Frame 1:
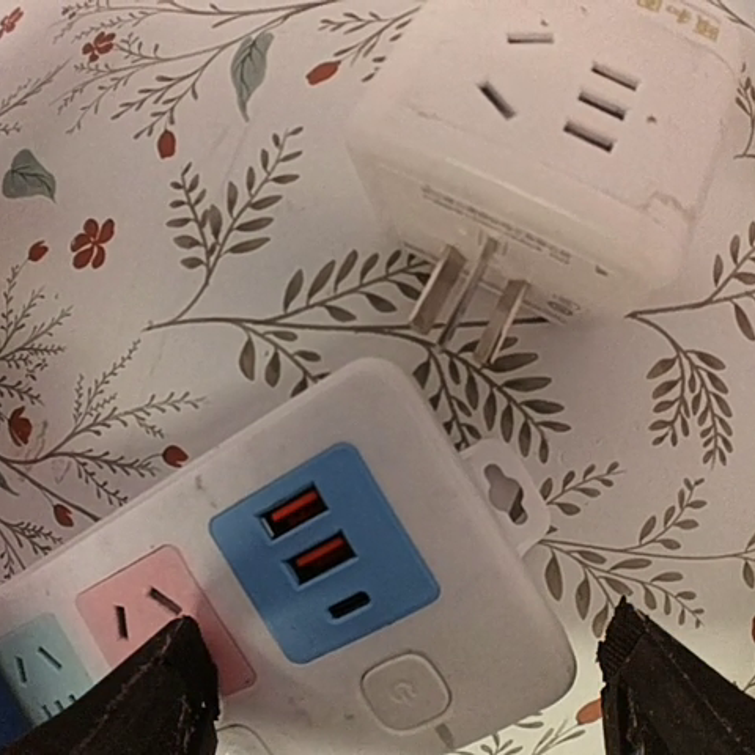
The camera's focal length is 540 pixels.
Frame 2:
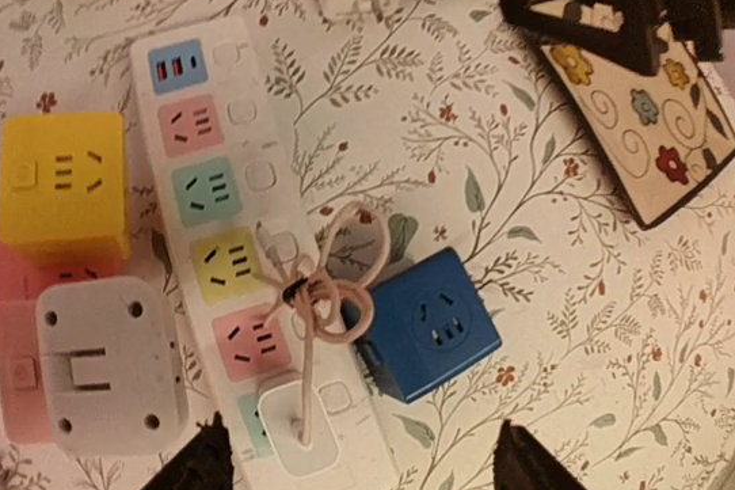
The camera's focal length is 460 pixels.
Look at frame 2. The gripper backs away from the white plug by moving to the right.
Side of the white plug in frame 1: right.
